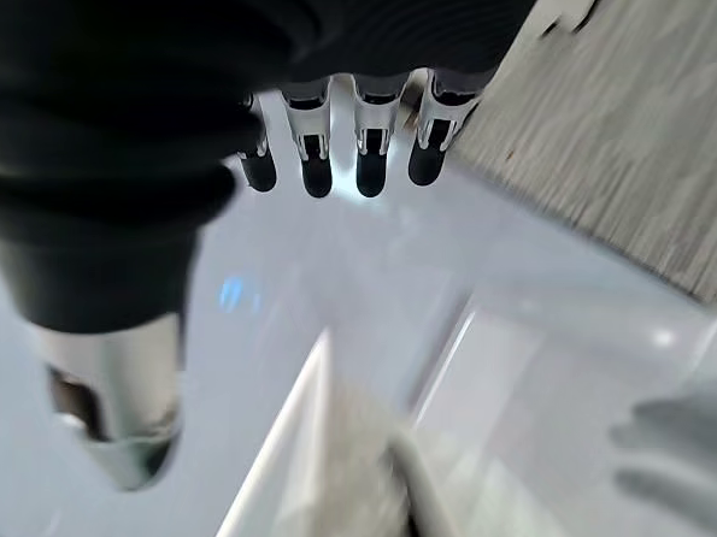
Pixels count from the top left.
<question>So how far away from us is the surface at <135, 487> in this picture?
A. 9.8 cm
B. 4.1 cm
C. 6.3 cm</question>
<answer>A.</answer>
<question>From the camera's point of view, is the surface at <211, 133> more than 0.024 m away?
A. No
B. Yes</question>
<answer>B.</answer>
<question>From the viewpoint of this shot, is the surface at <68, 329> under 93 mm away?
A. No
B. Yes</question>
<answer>B.</answer>
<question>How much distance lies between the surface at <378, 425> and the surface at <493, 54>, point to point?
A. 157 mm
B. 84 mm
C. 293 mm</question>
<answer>B.</answer>
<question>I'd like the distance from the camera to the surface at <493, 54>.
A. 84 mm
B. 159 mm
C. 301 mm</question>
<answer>A.</answer>
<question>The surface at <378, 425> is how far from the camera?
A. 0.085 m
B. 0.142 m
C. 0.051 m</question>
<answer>A.</answer>
